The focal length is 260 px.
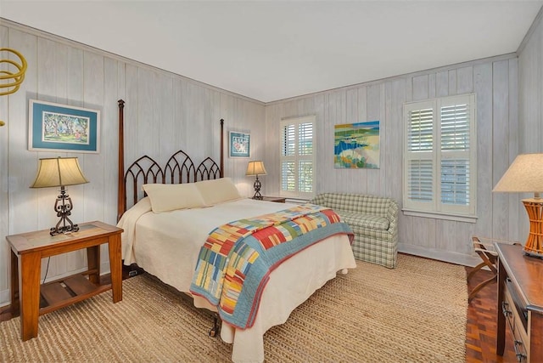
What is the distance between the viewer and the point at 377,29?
2.54 metres

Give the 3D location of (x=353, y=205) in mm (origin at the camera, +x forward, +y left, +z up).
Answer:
(4145, -1307, -379)

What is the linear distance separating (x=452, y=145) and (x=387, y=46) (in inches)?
63.5

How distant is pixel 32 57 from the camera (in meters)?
2.54

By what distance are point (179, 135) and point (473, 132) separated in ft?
13.0

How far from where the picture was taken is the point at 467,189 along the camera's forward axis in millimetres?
3367

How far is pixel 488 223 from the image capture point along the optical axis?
3.26 metres

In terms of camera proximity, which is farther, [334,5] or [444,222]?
[444,222]

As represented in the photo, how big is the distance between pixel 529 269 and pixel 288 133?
415cm

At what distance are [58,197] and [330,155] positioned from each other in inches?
149

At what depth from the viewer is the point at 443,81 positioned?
3.50 metres

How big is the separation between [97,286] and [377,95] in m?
4.36

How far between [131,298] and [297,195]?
10.6ft

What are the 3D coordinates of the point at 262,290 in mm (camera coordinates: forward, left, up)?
(1735, 60, -726)

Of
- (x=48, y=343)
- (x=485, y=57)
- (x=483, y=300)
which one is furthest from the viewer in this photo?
(x=485, y=57)

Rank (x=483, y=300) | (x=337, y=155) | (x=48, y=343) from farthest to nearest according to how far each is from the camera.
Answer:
(x=337, y=155)
(x=483, y=300)
(x=48, y=343)

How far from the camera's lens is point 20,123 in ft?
8.13

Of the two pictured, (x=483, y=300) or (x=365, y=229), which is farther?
(x=365, y=229)

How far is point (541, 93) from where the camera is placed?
7.50 feet

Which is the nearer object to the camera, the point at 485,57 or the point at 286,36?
the point at 286,36

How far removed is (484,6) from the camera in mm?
2203

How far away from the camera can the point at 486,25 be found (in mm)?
2500

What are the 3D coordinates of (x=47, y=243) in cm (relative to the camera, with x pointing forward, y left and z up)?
(207, 179, -49)
